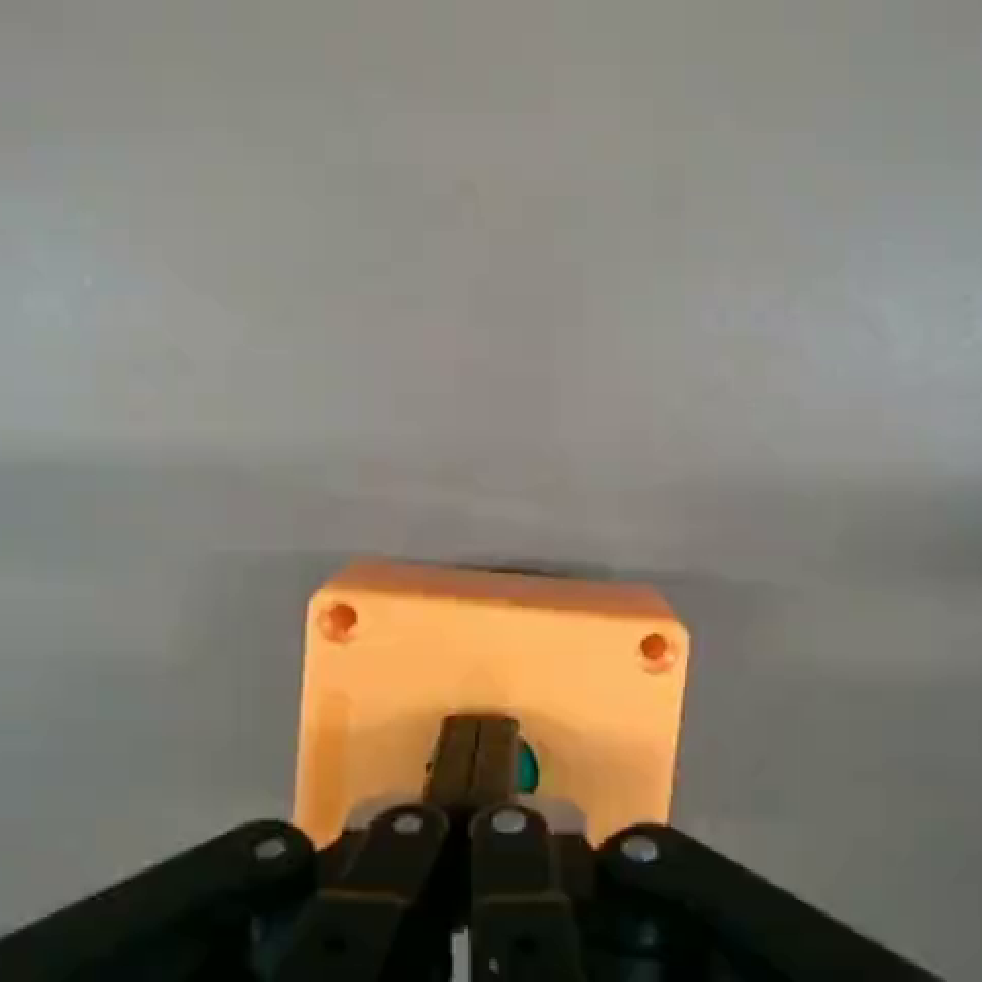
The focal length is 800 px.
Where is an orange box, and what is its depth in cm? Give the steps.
Position in the image: (410, 645)
Edge pixels: (303, 699), (679, 723)
Span in the image = sqrt((679 - 303)^2 + (723 - 699)^2) = 377 px
Real span: about 7.8 cm
Depth = focal length * real span / span in the image = 800 * 7.8 / 377 = 16.6 cm
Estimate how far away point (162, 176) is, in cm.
22.4
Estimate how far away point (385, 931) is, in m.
0.083
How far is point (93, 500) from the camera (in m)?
0.233
